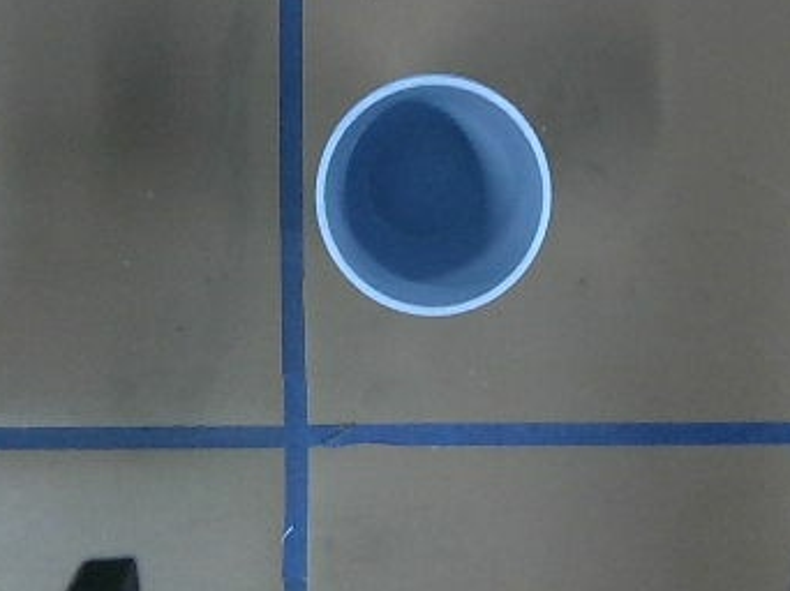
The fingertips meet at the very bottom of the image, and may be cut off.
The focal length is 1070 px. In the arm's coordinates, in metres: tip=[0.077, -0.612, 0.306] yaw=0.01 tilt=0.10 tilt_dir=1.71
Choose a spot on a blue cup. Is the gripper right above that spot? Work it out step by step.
Blue cup: pixel (435, 176)
Going straight down, the gripper lands at: (422, 330)
Error right in the image: about 0.007 m
Error up in the image: about 0.066 m
Image right, in the arm's axes = (cos(yaw), sin(yaw)) = (cos(0.01), sin(0.01)) = (1.000, 0.010)
Image up, in the arm's axes = (-sin(yaw), cos(yaw)) = (-0.010, 1.000)
Move = error right * image right + error up * image up = 0.007 * (1.000, 0.010) + 0.066 * (-0.010, 1.000) = (0.006, 0.066) m
New position = tip + move = (0.077, -0.612) + (0.006, 0.066) = (0.083, -0.546) m
Distance to move = sqrt(0.006^2 + 0.066^2) = 0.066 m
Lined up (within 0.02 m)? 0.066 >= 0.02, so no
